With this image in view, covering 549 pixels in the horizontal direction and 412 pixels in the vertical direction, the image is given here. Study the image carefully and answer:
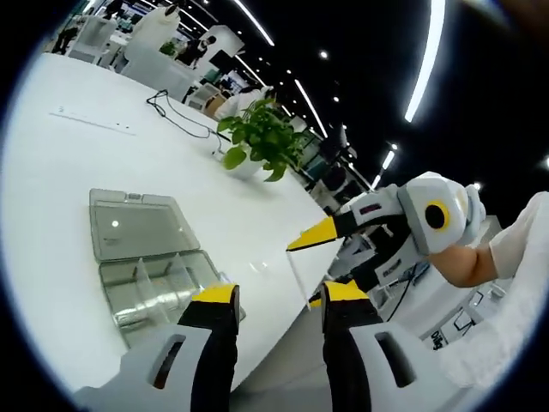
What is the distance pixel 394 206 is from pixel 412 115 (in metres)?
2.779

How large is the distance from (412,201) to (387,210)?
2.9 centimetres

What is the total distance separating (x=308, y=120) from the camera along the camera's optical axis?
215.78 inches

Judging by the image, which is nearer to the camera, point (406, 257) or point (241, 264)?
point (406, 257)

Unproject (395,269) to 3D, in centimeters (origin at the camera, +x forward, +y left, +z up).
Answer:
(14.3, -11.4, -6.3)

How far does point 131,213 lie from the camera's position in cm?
19.7

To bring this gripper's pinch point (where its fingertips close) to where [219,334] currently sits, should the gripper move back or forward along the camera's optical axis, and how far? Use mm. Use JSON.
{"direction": "back", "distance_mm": 58}

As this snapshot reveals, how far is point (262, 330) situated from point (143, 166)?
40.0cm

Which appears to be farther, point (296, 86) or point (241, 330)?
point (296, 86)

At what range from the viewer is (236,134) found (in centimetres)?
59.1

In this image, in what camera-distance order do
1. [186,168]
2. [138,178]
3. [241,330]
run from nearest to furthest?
[241,330], [138,178], [186,168]

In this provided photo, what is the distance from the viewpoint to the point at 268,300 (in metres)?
0.322

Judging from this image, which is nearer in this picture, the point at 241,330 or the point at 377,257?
the point at 377,257

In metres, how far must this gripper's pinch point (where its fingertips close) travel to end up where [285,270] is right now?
0.360

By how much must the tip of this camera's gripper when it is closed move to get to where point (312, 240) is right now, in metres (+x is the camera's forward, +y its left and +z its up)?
(0.038, -0.026, 0.028)

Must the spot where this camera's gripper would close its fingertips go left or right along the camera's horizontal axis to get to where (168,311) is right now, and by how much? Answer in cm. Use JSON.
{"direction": "left", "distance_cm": 14.1}

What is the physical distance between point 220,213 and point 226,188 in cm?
14.0

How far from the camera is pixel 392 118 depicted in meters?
2.885

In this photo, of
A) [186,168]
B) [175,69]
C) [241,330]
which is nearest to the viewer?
[241,330]

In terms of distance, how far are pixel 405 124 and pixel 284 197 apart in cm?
338.8

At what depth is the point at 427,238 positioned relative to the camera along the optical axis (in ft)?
0.414

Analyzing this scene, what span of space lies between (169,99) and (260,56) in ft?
16.656

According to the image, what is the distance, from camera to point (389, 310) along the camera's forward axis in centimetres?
182.1

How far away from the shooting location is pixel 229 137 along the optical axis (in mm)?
1043

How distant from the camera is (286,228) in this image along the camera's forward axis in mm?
687

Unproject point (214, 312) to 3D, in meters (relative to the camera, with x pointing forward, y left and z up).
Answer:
(0.070, 0.030, -0.050)

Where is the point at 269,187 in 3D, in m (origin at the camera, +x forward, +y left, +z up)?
(0.932, 0.045, 0.091)
